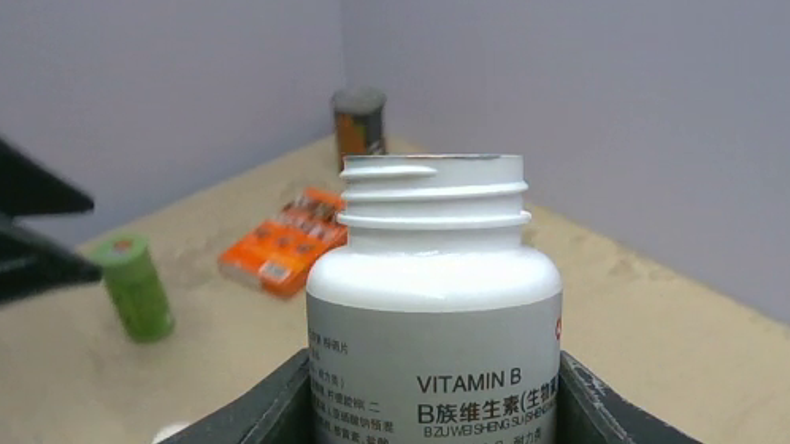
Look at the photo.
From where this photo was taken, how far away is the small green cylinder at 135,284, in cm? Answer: 59.9 centimeters
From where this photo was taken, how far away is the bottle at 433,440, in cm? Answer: 10.5 centimeters
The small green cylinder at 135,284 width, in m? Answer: 0.049 meters
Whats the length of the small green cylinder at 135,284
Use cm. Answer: 11.4 centimeters
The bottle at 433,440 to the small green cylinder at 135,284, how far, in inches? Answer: 22.7 inches
